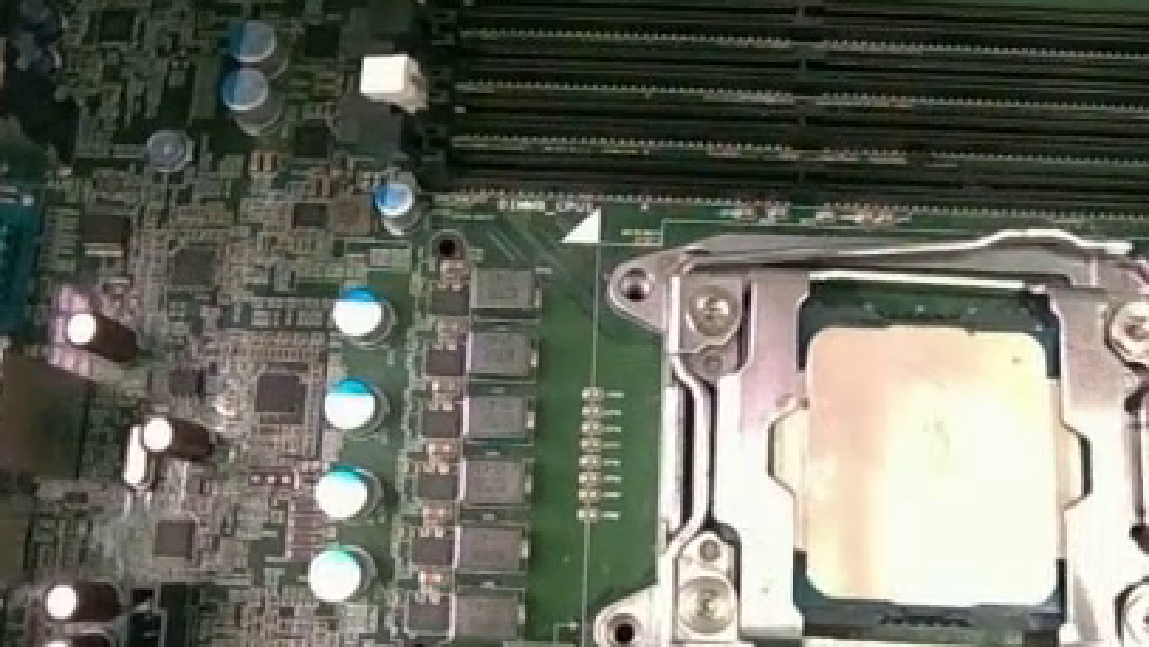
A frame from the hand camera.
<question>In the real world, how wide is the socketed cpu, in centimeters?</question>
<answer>4.5 cm</answer>
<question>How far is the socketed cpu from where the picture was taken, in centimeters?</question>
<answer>17.7 cm</answer>
